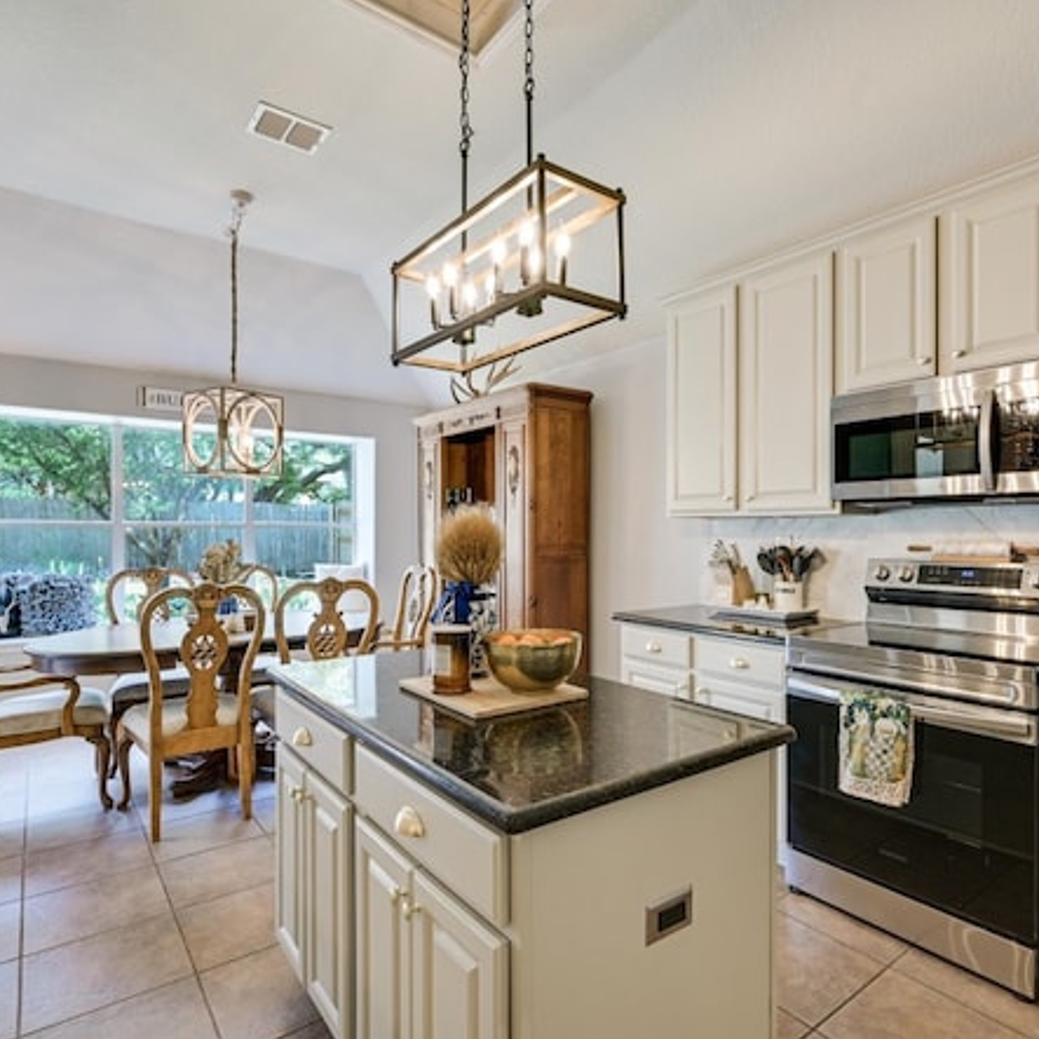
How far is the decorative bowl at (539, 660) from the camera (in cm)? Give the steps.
Endpoints: (486, 661), (581, 656)
True size ≈ 22.7 cm
Apparent size = sqrt((581 - 486)^2 + (661 - 656)^2) = 95 px
Focal length ≈ 670 px
Depth = focal length * true size / apparent size = 670 * 22.7 / 95 = 160.1 cm
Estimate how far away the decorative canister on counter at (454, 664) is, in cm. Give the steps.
Endpoints: (452, 624), (451, 695)
True size ≈ 17.8 cm
Apparent size = sqrt((452 - 451)^2 + (695 - 624)^2) = 71 px
Depth = focal length * true size / apparent size = 670 * 17.8 / 71 = 168.0 cm
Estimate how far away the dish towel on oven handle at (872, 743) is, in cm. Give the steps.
Endpoints: (876, 693), (877, 805)
True size ≈ 37.5 cm
Apparent size = sqrt((877 - 876)^2 + (805 - 693)^2) = 112 px
Depth = focal length * true size / apparent size = 670 * 37.5 / 112 = 224.3 cm
